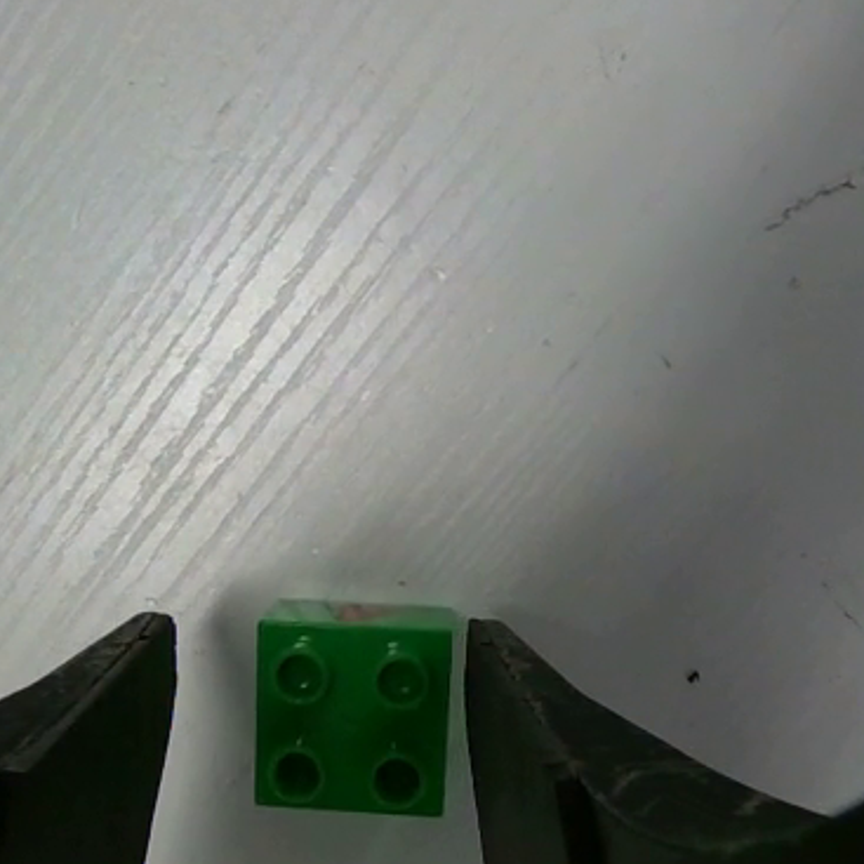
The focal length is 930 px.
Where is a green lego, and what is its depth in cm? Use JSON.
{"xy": [354, 676], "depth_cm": 14.0}
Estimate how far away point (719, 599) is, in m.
0.161
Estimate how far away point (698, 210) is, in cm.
15.4
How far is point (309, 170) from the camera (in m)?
0.160
